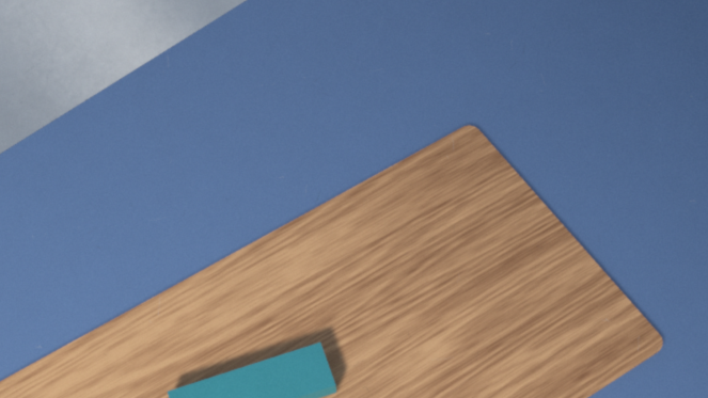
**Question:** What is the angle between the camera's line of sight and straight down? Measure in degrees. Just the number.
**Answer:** 32

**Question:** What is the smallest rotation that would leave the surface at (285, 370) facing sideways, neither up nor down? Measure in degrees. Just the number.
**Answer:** 90

